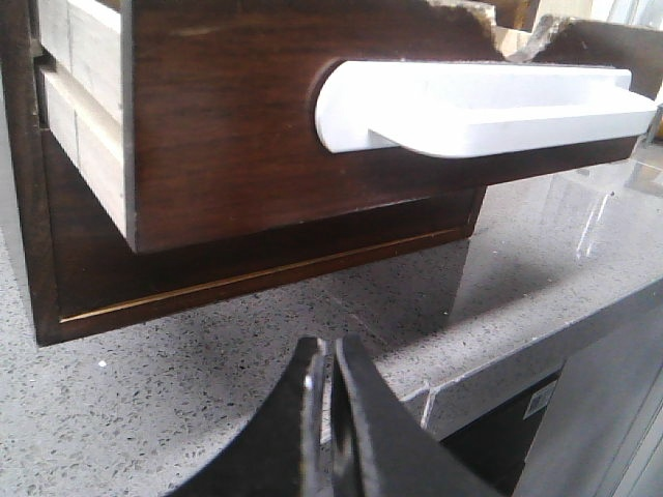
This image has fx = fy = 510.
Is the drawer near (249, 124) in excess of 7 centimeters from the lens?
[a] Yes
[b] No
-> [a]
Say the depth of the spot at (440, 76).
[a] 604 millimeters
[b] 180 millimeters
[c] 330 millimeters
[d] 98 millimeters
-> [b]
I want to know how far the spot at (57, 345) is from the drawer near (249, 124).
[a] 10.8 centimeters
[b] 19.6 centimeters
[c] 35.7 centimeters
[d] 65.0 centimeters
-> [b]
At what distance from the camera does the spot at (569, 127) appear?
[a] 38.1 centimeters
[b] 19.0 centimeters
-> [b]
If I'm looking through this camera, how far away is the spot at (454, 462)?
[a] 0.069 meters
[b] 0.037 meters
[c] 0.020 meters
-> [a]
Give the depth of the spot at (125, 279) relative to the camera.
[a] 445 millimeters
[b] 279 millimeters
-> [b]
